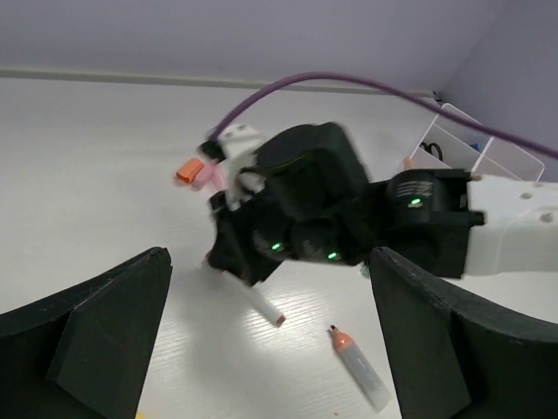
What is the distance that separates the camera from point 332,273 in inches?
20.52

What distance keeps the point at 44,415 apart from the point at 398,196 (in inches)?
9.91

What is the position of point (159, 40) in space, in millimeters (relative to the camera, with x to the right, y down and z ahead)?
(-195, -276, 632)

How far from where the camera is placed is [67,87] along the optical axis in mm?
574

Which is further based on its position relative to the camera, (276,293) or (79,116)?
(79,116)

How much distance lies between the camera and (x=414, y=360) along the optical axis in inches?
3.92

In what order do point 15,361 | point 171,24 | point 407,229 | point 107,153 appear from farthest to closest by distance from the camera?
point 171,24 > point 107,153 > point 407,229 > point 15,361

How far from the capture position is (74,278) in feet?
1.34

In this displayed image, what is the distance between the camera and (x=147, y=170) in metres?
0.53

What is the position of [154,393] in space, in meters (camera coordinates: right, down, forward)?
(-0.118, 0.175, 0.367)

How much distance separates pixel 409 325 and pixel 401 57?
86.9 cm

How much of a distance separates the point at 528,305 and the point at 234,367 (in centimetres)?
48.8

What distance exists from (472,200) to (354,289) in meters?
0.28

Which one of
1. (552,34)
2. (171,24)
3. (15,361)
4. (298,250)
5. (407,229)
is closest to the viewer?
(15,361)

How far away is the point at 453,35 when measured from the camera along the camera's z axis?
854 millimetres

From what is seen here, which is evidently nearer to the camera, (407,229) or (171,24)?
(407,229)

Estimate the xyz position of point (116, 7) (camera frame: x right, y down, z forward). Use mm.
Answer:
(-239, -297, 569)

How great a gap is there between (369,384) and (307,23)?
1.976 ft

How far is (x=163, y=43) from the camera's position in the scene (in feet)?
2.09

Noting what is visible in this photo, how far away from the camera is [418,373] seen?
0.316ft

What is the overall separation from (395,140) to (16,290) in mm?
668

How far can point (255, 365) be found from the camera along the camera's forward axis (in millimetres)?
414

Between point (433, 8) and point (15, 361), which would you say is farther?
point (433, 8)
